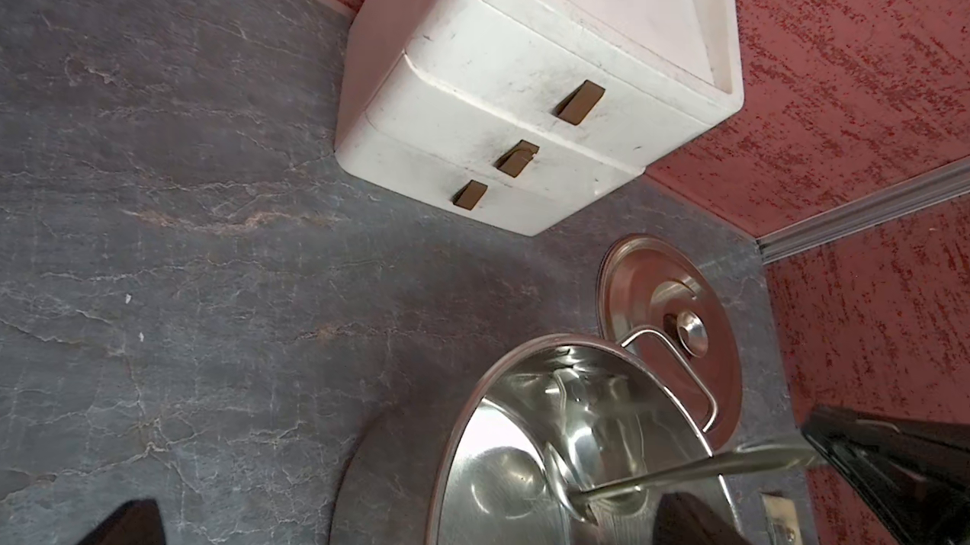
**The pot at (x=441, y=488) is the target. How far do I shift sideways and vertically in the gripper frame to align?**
0.7 inches right, 5.9 inches down

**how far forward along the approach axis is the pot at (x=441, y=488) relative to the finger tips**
4.8 inches

